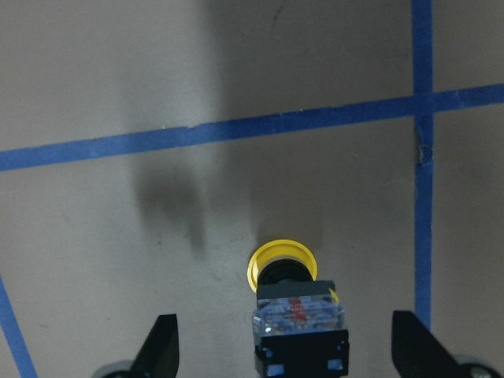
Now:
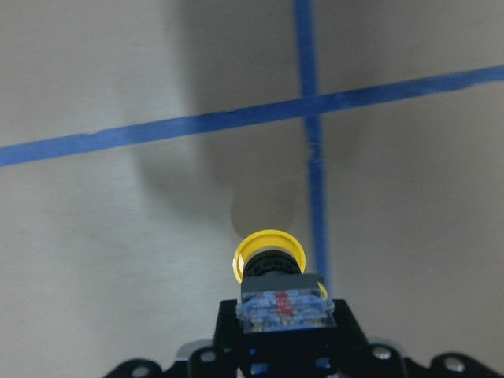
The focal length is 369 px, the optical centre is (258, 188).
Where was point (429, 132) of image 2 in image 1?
[474, 146]
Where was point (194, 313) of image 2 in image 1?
[222, 332]
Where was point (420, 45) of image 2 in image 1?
[467, 55]
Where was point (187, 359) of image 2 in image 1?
on the gripper
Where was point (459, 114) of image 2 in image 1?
out of view
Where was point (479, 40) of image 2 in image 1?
out of view
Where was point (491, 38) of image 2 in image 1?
out of view
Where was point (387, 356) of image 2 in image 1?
on the gripper
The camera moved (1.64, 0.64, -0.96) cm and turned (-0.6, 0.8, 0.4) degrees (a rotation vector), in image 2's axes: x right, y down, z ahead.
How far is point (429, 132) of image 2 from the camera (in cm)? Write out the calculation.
Same point in image 1: (474, 146)
Lens distortion: small
Corrected for the turn = (474, 146) rotated by (0.6, -0.8, -0.4) degrees = (467, 141)
Parallax in x = 467 - 429 = 38 px
Pixels from centre = 467 - 258 = 209 px
Depth = (focal length * move right - pixels from centre * move ahead) / parallax = (369 * 1.64 - 209 * (-0.96)) / 38 = (605.16 - (-200.64)) / 38 = 805.8 / 38 = 21.2 cm
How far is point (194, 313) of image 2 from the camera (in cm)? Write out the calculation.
Same point in image 1: (222, 332)
Lens distortion: small
Corrected for the turn = (222, 332) rotated by (0.6, -0.8, -0.4) degrees = (218, 328)
Parallax in x = 218 - 194 = 24 px
Pixels from centre = 218 - 258 = -40 px
Depth = (focal length * move right - pixels from centre * move ahead) / parallax = (369 * 1.64 - (-40) * (-0.96)) / 24 = (605.16 - 38.4) / 24 = 566.76 / 24 = 23.6 cm
